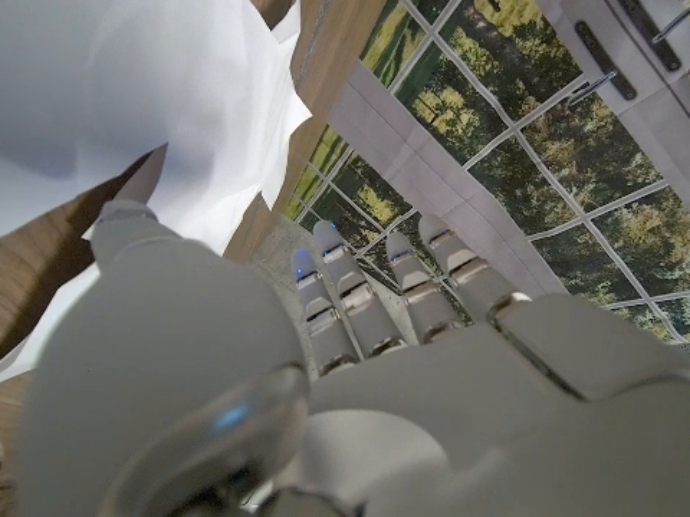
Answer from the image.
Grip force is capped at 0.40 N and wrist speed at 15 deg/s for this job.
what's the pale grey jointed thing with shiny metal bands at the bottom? It's a robotic hand.
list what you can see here A robotic hand, a white jagged-edged sheet, a wooden surface, panes showing greenery, and dark handles on a pale panel.
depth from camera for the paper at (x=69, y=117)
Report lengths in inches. 4.9
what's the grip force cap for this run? The grip force cap is 0.40 N.
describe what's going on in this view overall The camera looks along a pale grey robotic hand with its fingers stretched out. A white, jagged-edged sheet is on a wooden surface at the upper left. On the right are white-framed panes showing trees and grass, with dark handles at the top right corner.
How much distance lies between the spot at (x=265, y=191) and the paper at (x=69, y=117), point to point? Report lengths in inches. 12.0
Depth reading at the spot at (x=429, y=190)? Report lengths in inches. 28.1
